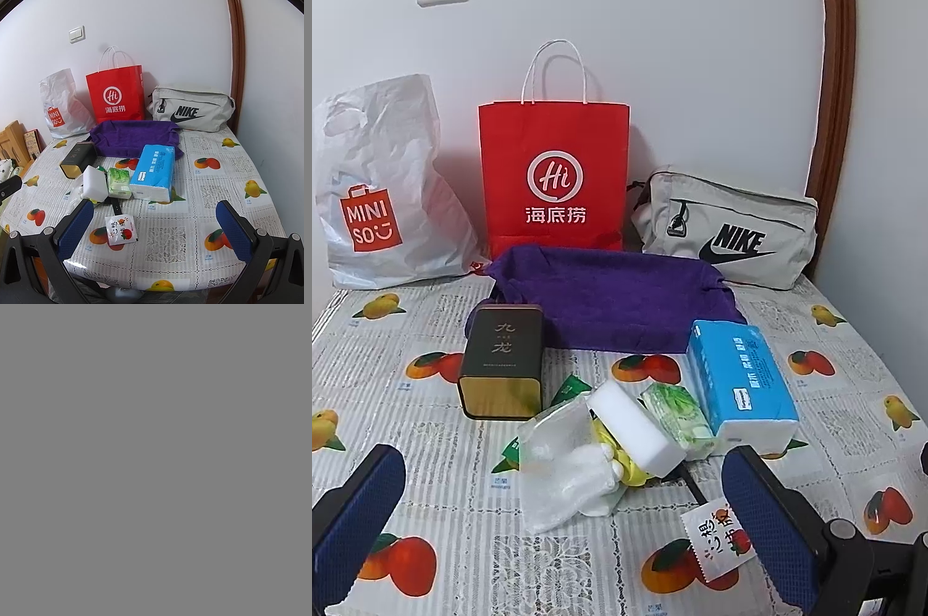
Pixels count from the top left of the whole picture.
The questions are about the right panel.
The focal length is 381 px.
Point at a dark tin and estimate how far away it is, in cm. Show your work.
Location: (503, 361)
Edges: (461, 362), (542, 363)
Apparent size = √((542 - 461)² + (363 - 362)²) = 81 px
Real size ≈ 7.8 cm
Depth = focal length × real size / apparent size = 381 × 7.8 / 81 = 36.7 cm
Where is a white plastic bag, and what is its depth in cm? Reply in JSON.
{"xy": [379, 188], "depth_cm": 44.6}
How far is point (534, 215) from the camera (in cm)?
58.9
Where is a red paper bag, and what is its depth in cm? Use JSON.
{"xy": [552, 176], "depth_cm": 54.8}
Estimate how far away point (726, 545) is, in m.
0.260
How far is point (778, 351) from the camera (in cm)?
47.2
